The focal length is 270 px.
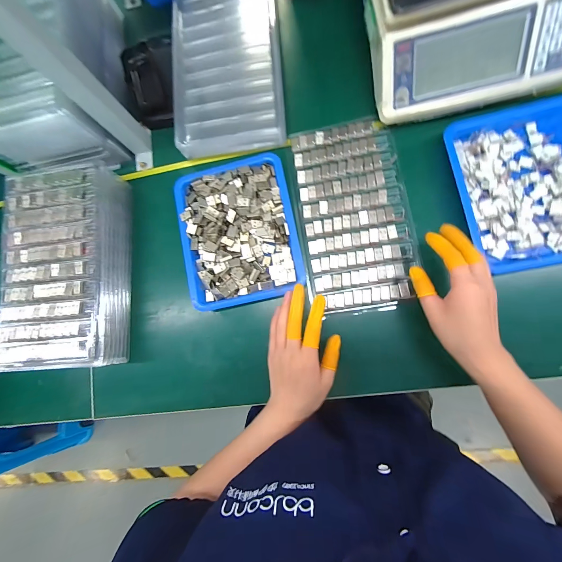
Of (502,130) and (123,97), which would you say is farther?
(123,97)

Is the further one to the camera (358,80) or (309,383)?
(358,80)

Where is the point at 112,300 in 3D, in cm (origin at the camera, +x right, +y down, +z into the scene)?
(-25.8, 3.0, 41.1)

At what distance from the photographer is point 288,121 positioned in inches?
18.39

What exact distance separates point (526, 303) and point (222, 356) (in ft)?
1.448

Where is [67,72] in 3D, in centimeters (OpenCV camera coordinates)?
(-25.0, -24.4, 31.6)

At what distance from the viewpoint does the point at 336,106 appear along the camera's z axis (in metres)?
0.467

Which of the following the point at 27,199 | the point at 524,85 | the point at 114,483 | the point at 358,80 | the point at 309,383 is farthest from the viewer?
the point at 114,483

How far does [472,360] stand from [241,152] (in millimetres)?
424

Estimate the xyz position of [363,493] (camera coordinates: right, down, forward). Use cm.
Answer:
(6.4, 16.4, 20.9)

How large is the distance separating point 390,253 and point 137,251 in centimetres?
40.9

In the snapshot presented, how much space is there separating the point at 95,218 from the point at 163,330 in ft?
0.643

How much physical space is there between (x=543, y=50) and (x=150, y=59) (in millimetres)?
562

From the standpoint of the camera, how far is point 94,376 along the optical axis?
0.439 m

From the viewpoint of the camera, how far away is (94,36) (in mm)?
411

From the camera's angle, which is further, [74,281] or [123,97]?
[123,97]

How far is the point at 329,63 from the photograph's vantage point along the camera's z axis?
471 millimetres

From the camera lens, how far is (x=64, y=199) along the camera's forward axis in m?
0.404

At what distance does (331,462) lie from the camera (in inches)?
9.76

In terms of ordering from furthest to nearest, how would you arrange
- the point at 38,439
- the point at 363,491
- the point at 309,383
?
the point at 38,439, the point at 309,383, the point at 363,491

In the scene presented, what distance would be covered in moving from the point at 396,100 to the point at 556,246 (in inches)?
11.45

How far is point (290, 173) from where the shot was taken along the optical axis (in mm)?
421

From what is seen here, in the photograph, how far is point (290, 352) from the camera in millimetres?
331
